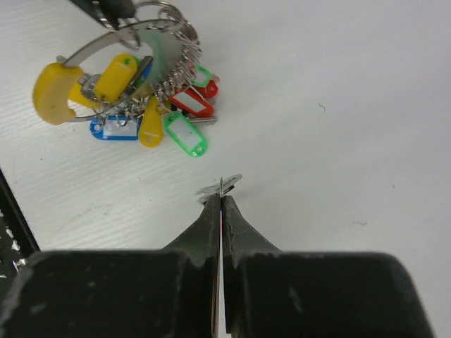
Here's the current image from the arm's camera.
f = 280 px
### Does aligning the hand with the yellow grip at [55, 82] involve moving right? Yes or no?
no

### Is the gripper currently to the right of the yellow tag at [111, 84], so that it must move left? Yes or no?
yes

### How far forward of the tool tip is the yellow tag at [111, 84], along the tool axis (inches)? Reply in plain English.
Along the gripper's pointing direction, the yellow tag at [111, 84] lies ahead of the fingertips by 5.1 in.

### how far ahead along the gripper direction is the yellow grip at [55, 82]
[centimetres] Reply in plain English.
Projected onto the approach axis, the distance from the fingertips to the yellow grip at [55, 82] comes to 3.6 cm.

